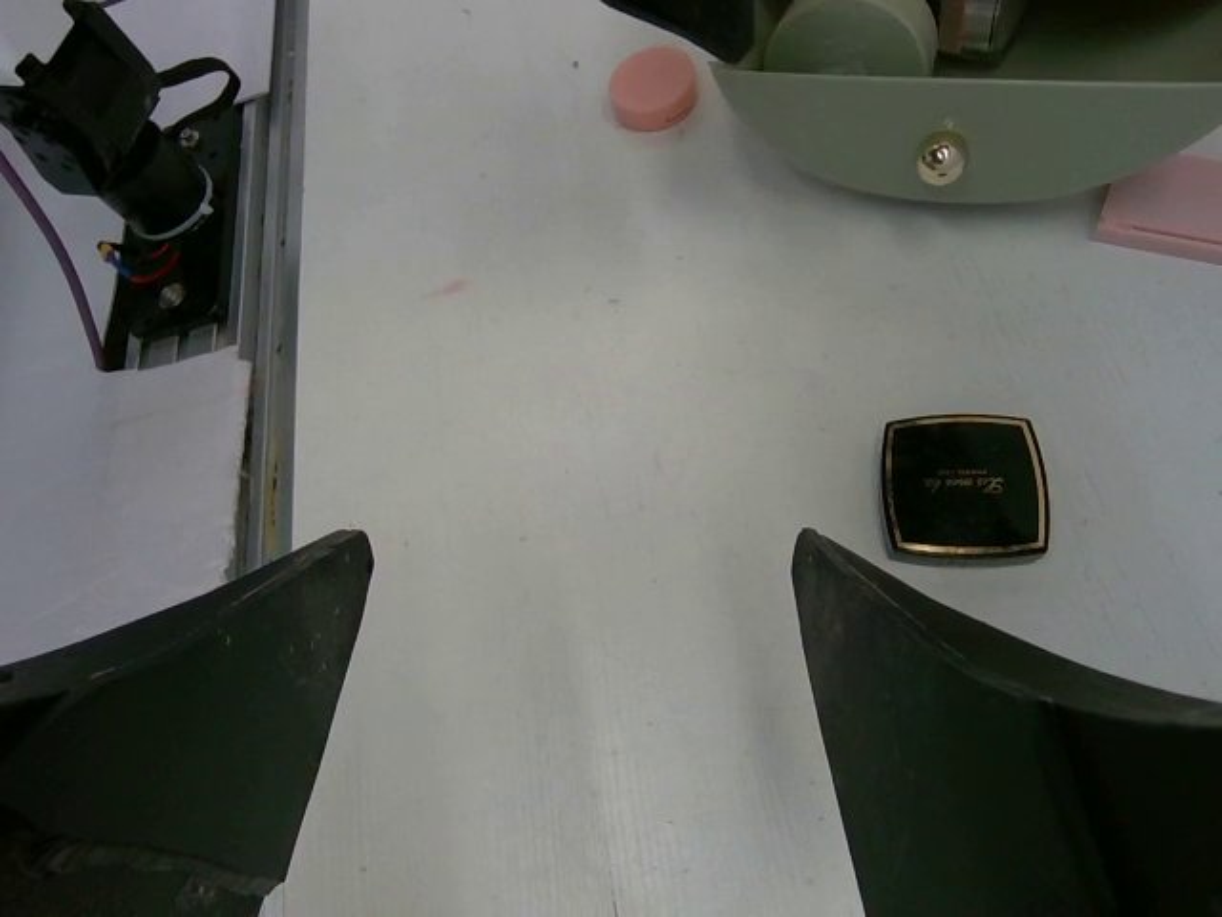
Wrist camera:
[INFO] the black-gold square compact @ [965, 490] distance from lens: 32.2 cm
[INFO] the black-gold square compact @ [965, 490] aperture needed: 6.6 cm
